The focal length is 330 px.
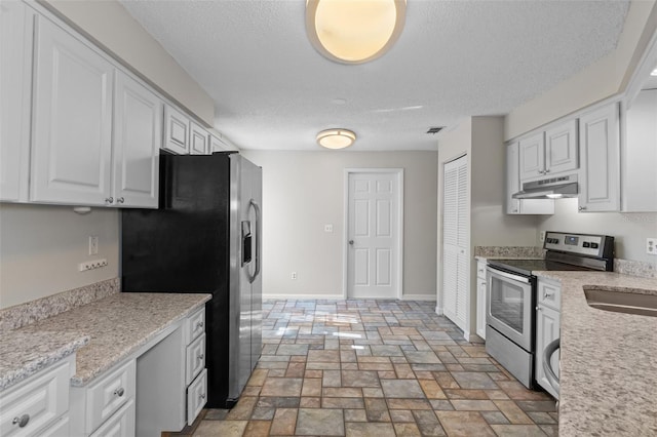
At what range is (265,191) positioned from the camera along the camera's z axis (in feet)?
17.6

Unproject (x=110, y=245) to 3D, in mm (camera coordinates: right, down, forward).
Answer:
(-1426, 178, 2180)

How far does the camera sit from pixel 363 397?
2465 millimetres

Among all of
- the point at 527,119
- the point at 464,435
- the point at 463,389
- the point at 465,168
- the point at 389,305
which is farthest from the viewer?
the point at 389,305

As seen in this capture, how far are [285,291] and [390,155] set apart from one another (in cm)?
277

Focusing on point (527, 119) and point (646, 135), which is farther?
point (527, 119)

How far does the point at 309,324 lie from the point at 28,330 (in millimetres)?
2968

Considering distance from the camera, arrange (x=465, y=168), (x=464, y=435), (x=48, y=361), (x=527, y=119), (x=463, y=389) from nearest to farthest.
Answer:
(x=48, y=361)
(x=464, y=435)
(x=463, y=389)
(x=527, y=119)
(x=465, y=168)

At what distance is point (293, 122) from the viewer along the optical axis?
3854mm

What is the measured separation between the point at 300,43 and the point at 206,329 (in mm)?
1988

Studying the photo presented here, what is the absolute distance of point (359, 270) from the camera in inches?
215

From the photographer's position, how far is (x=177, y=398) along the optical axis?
186 centimetres

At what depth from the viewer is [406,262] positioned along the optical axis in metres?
5.35

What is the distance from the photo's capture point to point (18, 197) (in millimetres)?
1217

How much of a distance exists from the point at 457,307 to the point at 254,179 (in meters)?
2.88

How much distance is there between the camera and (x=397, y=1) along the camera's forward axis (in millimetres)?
1498

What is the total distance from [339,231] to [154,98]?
3601mm

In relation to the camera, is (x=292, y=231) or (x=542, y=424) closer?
(x=542, y=424)

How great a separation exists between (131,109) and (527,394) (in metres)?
3.32

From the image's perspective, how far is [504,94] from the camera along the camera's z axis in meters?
2.96

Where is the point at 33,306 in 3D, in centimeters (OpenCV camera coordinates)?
(-139, 41, 157)

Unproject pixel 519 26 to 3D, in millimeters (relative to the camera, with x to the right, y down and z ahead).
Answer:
(1113, -1119, 1938)

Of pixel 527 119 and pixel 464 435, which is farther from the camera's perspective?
pixel 527 119
